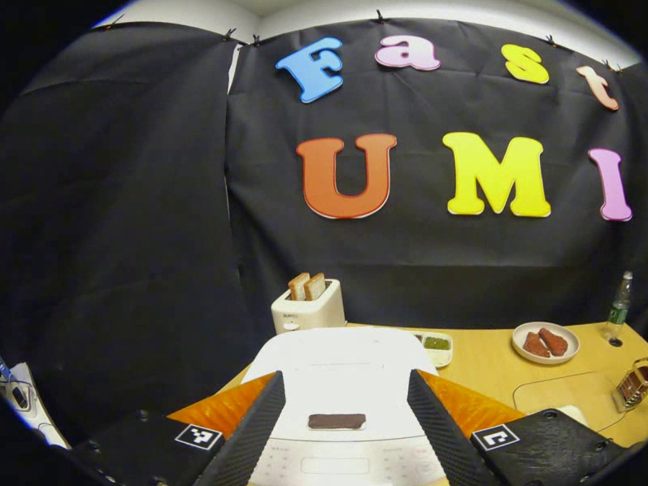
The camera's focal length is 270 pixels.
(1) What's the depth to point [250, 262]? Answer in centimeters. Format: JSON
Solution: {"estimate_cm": 96.2}
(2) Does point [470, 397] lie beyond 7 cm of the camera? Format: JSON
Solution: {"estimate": true}
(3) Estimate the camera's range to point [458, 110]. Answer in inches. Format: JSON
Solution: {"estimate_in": 25.9}
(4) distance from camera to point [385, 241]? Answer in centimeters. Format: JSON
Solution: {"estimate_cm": 78.6}
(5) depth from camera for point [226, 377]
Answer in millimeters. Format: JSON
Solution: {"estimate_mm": 836}
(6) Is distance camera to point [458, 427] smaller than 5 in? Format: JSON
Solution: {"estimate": true}
